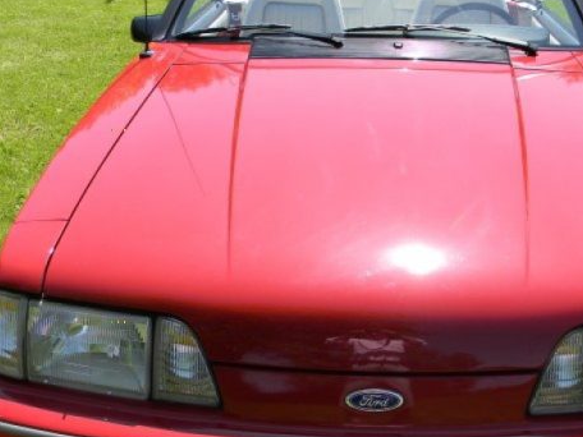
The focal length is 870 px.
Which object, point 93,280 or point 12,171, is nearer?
point 93,280

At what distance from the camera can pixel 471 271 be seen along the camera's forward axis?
5.04ft

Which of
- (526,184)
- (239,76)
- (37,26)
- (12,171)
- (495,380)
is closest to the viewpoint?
(495,380)

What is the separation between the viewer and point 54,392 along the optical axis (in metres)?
1.66

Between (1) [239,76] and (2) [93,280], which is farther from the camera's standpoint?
(1) [239,76]

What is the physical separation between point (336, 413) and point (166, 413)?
1.03 ft

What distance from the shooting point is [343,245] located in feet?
5.28

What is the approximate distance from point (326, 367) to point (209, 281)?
0.85ft

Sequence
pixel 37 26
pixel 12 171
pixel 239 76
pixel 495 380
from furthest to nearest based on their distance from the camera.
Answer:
pixel 37 26 > pixel 12 171 > pixel 239 76 > pixel 495 380

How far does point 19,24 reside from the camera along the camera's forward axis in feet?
34.1

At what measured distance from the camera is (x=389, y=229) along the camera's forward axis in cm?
164

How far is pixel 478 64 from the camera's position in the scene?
8.26 feet

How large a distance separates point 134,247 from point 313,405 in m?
0.46

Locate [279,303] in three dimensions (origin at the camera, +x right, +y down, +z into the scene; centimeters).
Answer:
(-2, 15, 152)

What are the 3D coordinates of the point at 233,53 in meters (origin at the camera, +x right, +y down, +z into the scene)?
(-0.17, -0.49, 2.65)

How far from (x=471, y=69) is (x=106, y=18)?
9.38 meters

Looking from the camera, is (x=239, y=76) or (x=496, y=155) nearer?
(x=496, y=155)

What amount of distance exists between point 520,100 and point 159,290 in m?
1.16

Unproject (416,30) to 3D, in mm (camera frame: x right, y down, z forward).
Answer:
(393, -592, 2730)

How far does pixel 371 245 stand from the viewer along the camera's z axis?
1.60 metres

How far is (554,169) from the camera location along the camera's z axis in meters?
1.87

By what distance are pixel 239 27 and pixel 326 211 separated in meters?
1.26

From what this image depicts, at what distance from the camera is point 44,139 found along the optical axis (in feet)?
18.2
